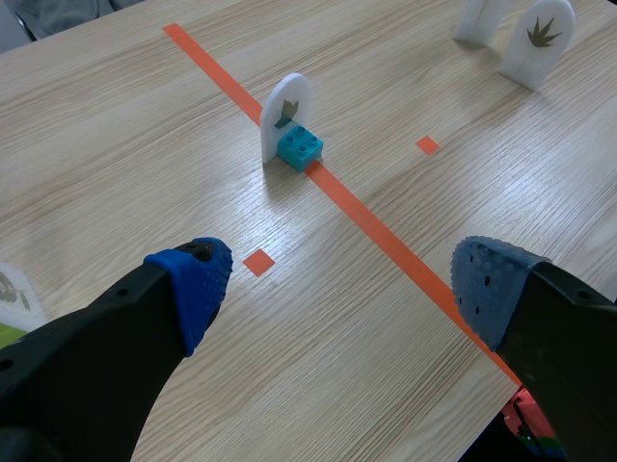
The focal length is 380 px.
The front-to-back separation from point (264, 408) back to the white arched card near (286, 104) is 5.8 centimetres.
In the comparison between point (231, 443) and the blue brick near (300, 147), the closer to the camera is point (231, 443).
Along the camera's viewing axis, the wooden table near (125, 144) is 37.2 centimetres out.
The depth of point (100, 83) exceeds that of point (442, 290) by 8.9 centimetres.
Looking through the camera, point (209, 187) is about 35.4 centimetres away.
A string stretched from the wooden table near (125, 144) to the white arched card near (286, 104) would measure 16.9 centimetres.
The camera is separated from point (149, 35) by 44.7 centimetres.
